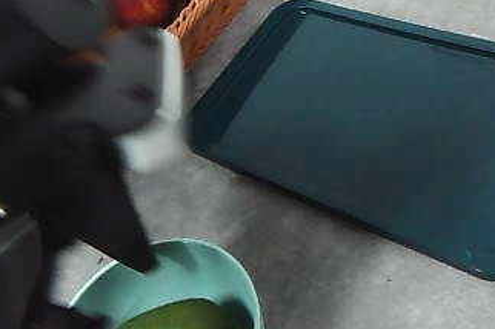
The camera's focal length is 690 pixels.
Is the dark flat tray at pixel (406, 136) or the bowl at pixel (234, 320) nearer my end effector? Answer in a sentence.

It's the bowl.

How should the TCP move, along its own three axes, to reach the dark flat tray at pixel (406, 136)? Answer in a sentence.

Move 7.5 cm to the right, 13.6 cm down and 31.1 cm forward.

